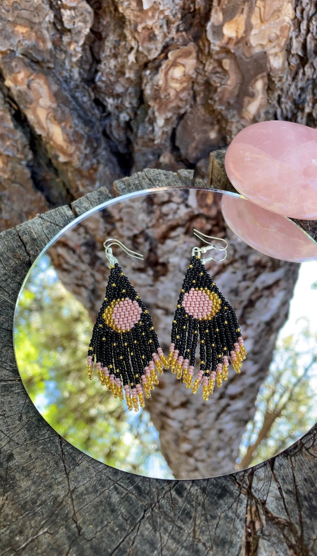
the beaded earring located at <125, 338> depth from viewpoint	18 cm.
viewer distance to the surface at <2, 372>	17 cm.
measured depth of the surface at <118, 425>	16 cm.
the surface at <0, 7> range from camera	22 cm.
the surface at <138, 199> depth estimate	21 cm.
